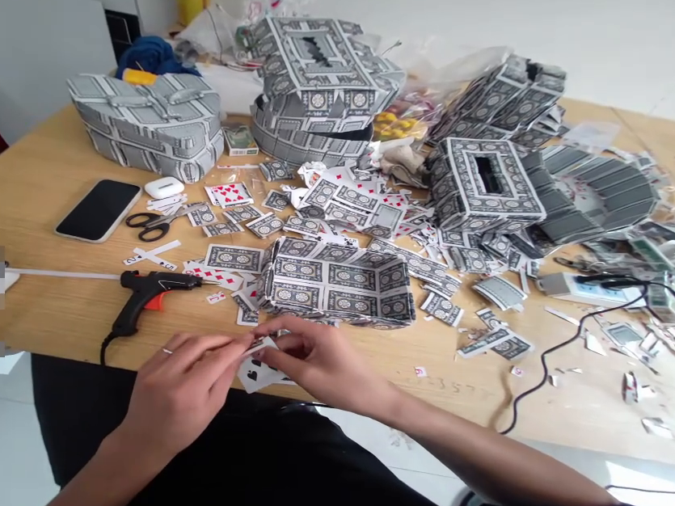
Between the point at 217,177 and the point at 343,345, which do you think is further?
the point at 217,177

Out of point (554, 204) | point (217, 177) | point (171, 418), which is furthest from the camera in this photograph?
point (554, 204)

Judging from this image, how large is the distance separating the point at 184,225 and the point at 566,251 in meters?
0.703

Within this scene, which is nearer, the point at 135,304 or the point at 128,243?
the point at 135,304

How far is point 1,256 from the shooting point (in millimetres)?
210

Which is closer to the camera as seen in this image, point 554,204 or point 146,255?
point 146,255

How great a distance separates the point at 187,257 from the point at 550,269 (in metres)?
0.657

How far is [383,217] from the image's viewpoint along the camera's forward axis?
0.511m

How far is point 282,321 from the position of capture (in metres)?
0.252

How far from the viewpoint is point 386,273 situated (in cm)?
42.3

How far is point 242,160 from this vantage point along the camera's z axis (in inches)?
19.19

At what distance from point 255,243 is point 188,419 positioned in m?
0.298

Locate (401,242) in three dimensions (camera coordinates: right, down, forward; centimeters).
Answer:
(10.4, -2.3, 51.6)

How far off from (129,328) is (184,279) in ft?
0.332

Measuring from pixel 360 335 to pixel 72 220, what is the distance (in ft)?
1.768

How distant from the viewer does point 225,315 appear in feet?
1.007

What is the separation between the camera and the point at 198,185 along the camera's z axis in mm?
407

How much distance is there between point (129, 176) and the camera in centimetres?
35.7

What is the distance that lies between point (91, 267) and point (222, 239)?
0.194 m

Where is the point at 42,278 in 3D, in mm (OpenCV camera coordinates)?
(-374, 41, 226)

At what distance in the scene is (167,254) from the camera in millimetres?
317

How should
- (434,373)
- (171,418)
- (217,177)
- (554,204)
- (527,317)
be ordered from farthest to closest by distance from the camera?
(554,204) > (527,317) > (217,177) > (434,373) > (171,418)

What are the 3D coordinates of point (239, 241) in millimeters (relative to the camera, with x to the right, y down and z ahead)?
(-153, -27, 382)
